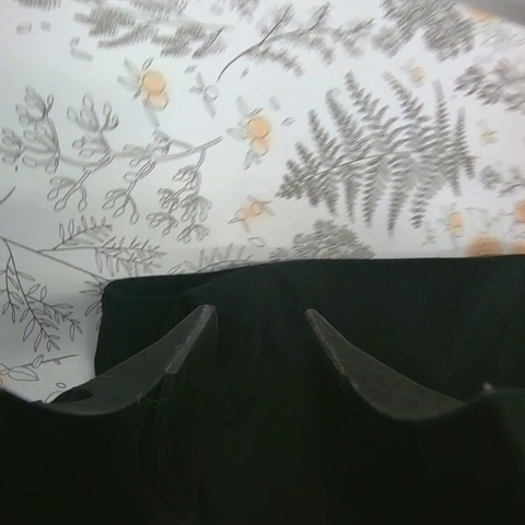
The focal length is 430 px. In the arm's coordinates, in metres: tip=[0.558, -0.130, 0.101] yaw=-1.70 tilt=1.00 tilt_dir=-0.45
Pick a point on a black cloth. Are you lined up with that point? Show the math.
Black cloth: at (459, 325)
Where the gripper would land if lowered straight down: (192, 308)
Offset right in the picture ≈ 0.173 m
Offset up in the picture ≈ -0.014 m
Picture right, in the arm's axes = (cos(yaw), sin(yaw)) = (cos(-1.70), sin(-1.70)) = (-0.129, -0.992)
Picture up, in the arm's axes = (-sin(yaw), cos(yaw)) = (0.992, -0.129)
Move = offset right × picture right + offset up × picture up = 0.173 × (-0.129, -0.992) + (-0.014) × (0.992, -0.129) = (-0.036, -0.170) m
New position = tip + move = (0.558, -0.130) + (-0.036, -0.170) = (0.522, -0.300) m
Length of the move = √((-0.036)² + (-0.170)²) = 0.174 m
Lined up (within 0.02 m)? 0.174 ≥ 0.02, so no
